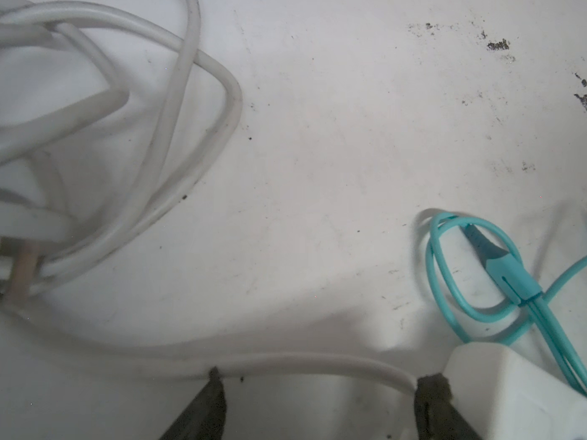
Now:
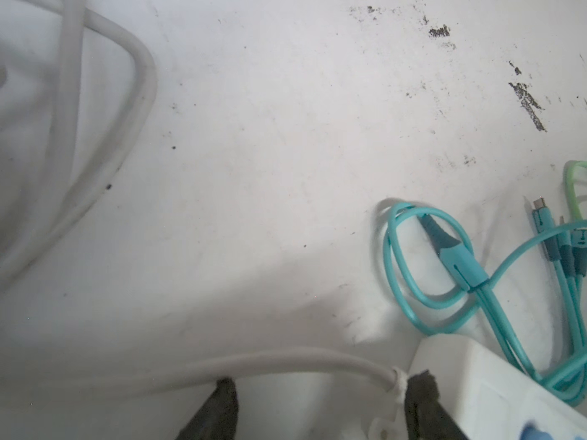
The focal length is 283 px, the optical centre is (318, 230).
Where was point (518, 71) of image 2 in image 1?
[585, 83]
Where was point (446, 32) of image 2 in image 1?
[505, 46]
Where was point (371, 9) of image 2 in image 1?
[429, 25]
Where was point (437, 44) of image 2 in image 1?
[496, 57]
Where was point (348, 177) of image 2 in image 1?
[402, 174]
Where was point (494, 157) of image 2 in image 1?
[556, 166]
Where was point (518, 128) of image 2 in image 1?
[585, 139]
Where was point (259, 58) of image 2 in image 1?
[325, 67]
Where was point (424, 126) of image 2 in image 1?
[480, 132]
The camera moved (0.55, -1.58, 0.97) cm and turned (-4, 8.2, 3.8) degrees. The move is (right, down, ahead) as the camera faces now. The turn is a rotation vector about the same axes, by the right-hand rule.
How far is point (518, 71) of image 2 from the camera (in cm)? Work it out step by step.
Match in image 1: (585, 83)
Lens distortion: small, but non-square pixels can throw off triangulation
Depth by eye ≈ 24.6 cm
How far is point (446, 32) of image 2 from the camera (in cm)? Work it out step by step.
Match in image 1: (505, 46)
Lens distortion: small, but non-square pixels can throw off triangulation
Depth by eye ≈ 22.8 cm
